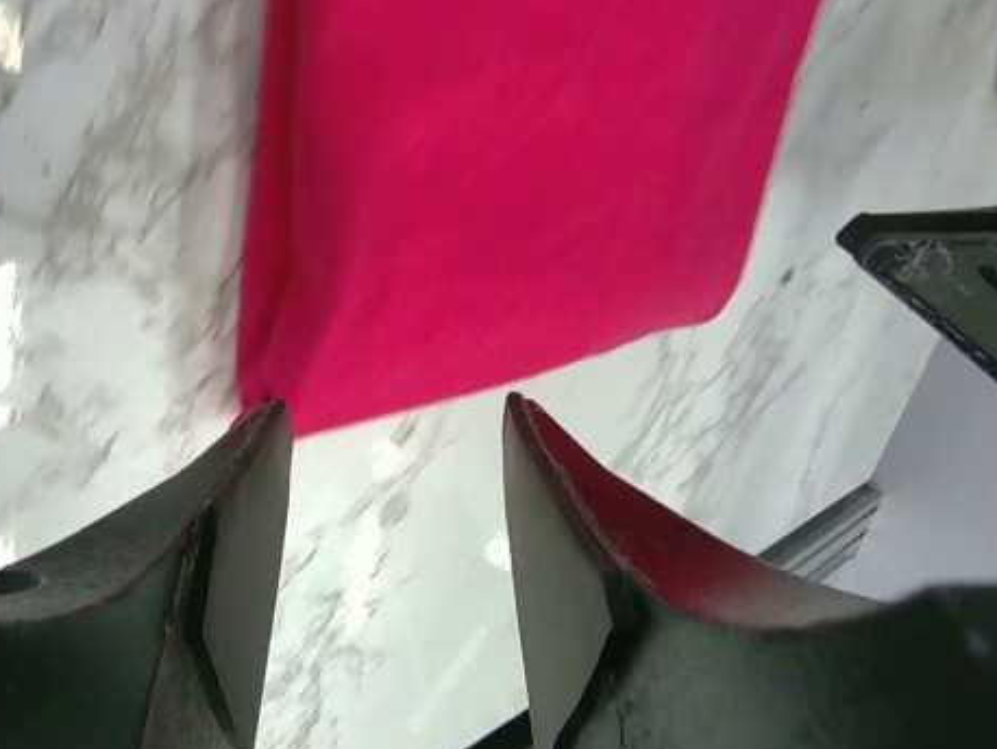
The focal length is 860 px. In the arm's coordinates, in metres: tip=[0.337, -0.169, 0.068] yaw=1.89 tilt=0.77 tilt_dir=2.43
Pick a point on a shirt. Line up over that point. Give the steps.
Shirt: at (543, 92)
Spot straight below the gripper: (212, 288)
Offset right in the picture ≈ 0.086 m
Offset up in the picture ≈ 0.033 m
Picture right, in the arm's axes = (cos(yaw), sin(yaw)) = (cos(1.89), sin(1.89)) = (-0.314, 0.949)
Picture up, in the arm's axes = (-sin(yaw), cos(yaw)) = (-0.949, -0.314)
Move = offset right * picture right + offset up * picture up = 0.086 * (-0.314, 0.949) + 0.033 * (-0.949, -0.314) = (-0.058, 0.071) m
New position = tip + move = (0.337, -0.169) + (-0.058, 0.071) = (0.279, -0.098) m
Distance to move = sqrt((-0.058)^2 + 0.071^2) = 0.092 m
Already lined up (within 0.02 m)? 0.092 >= 0.02, so no
